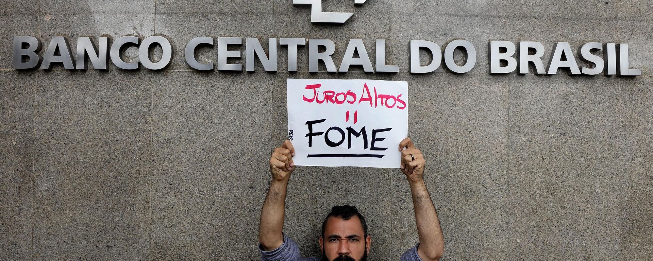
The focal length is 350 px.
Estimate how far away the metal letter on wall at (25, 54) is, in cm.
291.6
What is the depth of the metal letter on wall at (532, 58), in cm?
295.7
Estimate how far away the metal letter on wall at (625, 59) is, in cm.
298.2
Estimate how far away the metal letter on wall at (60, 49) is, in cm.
291.2
